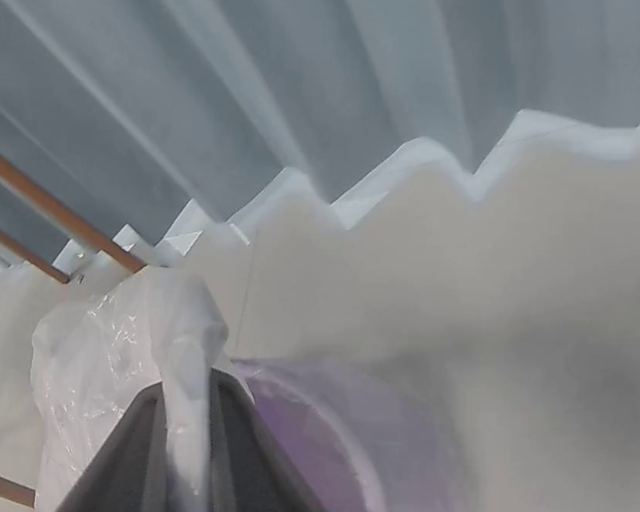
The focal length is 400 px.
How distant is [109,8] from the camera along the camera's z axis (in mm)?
381

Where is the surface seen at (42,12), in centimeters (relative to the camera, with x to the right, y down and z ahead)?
(-31.7, -28.5, 33.3)

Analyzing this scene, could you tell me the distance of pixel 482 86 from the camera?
1.496 ft

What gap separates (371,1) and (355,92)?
0.124 meters

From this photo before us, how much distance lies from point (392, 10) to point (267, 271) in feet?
1.369

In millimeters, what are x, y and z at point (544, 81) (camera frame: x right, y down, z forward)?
(315, -214, 494)

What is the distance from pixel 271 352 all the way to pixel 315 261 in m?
0.150

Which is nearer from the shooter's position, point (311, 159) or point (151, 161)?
point (311, 159)

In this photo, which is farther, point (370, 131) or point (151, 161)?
point (151, 161)

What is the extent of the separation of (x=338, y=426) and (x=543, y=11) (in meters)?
0.481

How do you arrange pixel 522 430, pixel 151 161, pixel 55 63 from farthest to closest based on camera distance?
pixel 151 161 > pixel 55 63 > pixel 522 430

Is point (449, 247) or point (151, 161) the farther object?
point (151, 161)

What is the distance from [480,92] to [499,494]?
1.409 ft

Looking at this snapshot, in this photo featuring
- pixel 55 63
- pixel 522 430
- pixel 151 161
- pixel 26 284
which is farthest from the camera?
pixel 26 284

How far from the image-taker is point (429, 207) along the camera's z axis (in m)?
0.585

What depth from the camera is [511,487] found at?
1.243ft

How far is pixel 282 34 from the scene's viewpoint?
40.4cm

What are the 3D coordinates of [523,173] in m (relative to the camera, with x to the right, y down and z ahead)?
(0.290, -0.104, 0.548)

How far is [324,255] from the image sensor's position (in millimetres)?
617

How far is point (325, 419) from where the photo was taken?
24.9 cm

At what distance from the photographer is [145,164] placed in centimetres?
65.4

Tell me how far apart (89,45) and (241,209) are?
1.226 ft

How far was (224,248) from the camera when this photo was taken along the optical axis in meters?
0.705
